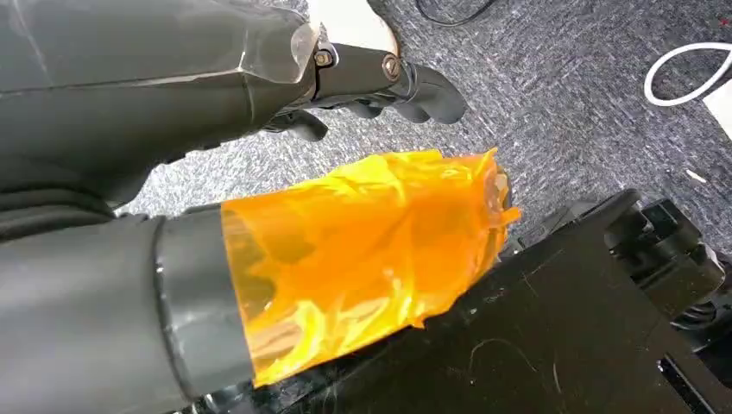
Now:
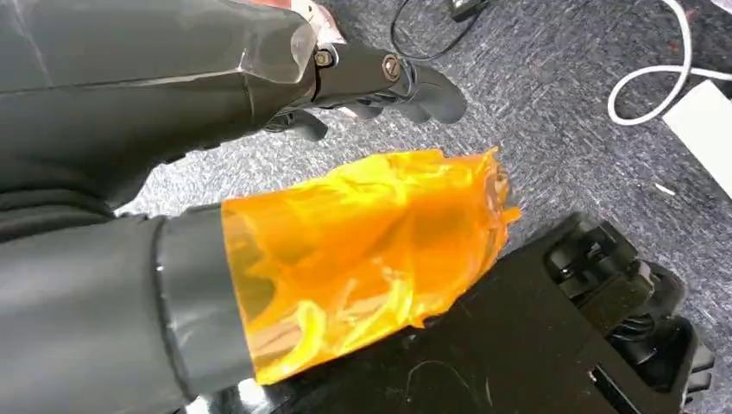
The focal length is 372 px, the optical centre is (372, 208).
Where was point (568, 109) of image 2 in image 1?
[600, 85]
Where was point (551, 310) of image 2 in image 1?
[616, 291]
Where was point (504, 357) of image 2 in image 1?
[571, 339]
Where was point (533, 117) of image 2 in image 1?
[562, 93]
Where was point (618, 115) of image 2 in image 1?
[654, 94]
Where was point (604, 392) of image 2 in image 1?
[674, 384]
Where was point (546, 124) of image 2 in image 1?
[575, 101]
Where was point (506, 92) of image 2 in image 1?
[534, 65]
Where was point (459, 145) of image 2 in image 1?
[480, 119]
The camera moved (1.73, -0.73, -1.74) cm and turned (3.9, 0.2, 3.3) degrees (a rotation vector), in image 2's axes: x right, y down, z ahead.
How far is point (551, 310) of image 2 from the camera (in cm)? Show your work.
Same point in image 1: (616, 291)
Lens distortion: small
With the camera's turn undone = (616, 291) rotated by (-3.9, -0.2, -3.3) degrees = (623, 303)
Disparity in x = 623 − 551 = 72 px
Pixels from centre = 623 − 372 = 251 px
Depth = (focal length × move right − pixels from centre × move ahead) / disparity = (372 × 1.73 − 251 × (-1.74)) / 72 = (643.56 − (-436.74)) / 72 = 1080.3 / 72 = 15.0 cm
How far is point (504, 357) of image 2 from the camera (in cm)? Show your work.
Same point in image 1: (571, 339)
Lens distortion: small
With the camera's turn undone = (571, 339) rotated by (-3.9, -0.2, -3.3) degrees = (583, 356)
Disparity in x = 583 − 504 = 79 px
Pixels from centre = 583 − 372 = 211 px
Depth = (focal length × move right − pixels from centre × move ahead) / disparity = (372 × 1.73 − 211 × (-1.74)) / 79 = (643.56 − (-367.14)) / 79 = 1010.7 / 79 = 12.8 cm
